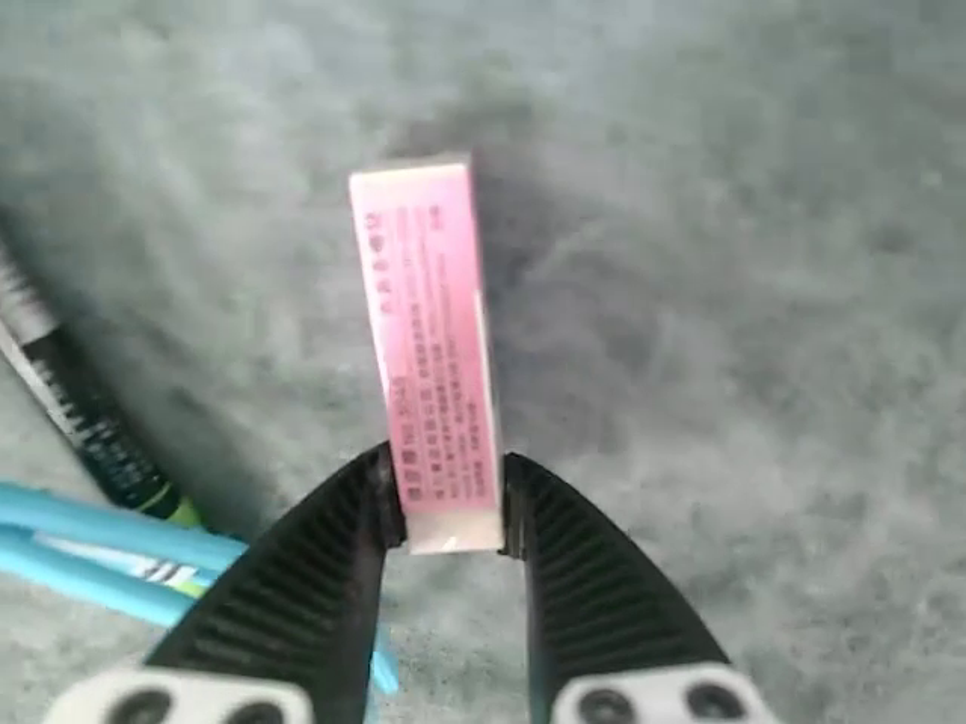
| width across the pink eraser | 0.7 inches |
| far object the pink eraser vs the pen | the pen |
| the pen at (85, 415) distance from the pink eraser at (429, 332) | 3.1 inches |
